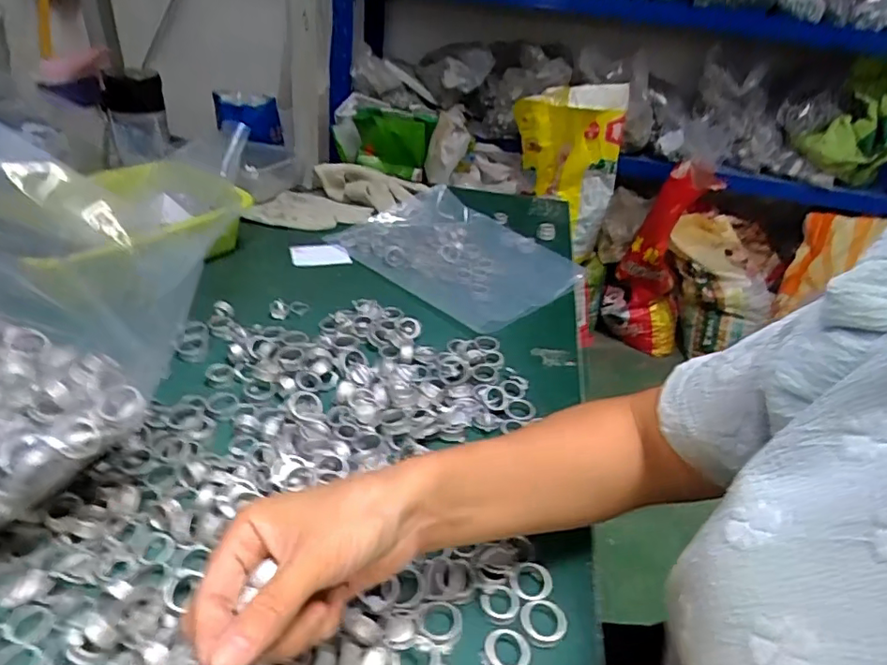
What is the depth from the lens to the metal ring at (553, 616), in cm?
36.2
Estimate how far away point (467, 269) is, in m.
0.76
